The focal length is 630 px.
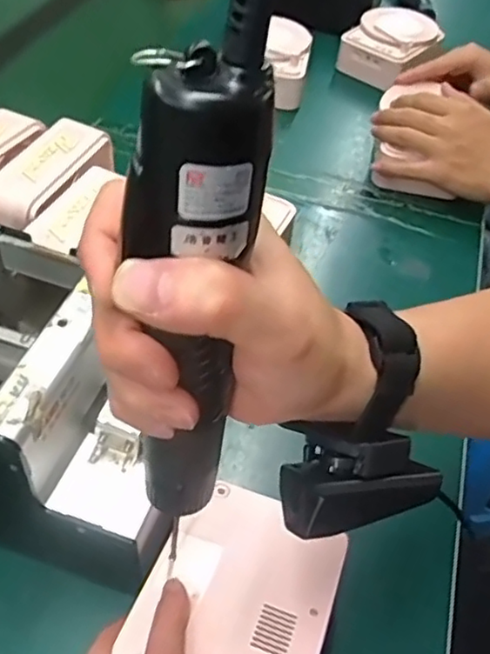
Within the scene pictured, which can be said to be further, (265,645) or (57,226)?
(57,226)

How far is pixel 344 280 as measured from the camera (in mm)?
595

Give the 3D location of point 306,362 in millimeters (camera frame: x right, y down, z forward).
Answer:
(21, 12, 214)

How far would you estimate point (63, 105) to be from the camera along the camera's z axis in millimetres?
1027

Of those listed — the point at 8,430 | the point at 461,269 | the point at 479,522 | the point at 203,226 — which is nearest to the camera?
the point at 203,226

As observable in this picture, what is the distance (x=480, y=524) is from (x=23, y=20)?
1105mm

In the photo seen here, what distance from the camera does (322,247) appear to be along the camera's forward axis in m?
0.61

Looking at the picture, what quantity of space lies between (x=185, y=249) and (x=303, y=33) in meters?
0.72

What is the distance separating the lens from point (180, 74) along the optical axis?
17.1 cm

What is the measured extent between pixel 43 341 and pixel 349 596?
0.809 feet

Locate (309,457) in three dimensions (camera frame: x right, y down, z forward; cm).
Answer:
(2.9, 5.9, 28.1)

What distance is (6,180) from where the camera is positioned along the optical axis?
1.573 feet

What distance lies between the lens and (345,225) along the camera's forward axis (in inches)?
25.17

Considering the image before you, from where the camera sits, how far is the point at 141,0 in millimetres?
1030

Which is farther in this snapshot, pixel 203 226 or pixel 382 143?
pixel 382 143

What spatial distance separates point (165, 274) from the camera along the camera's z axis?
7.31 inches

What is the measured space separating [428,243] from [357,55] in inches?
13.16

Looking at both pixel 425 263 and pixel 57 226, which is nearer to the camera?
pixel 57 226

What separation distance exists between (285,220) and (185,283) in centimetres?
40.9

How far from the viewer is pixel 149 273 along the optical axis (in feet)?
0.61

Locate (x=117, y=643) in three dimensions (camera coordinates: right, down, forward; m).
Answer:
(-0.064, 0.159, 0.311)

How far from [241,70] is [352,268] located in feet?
1.46

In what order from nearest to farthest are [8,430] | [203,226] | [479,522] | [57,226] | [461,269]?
[203,226] → [8,430] → [57,226] → [461,269] → [479,522]
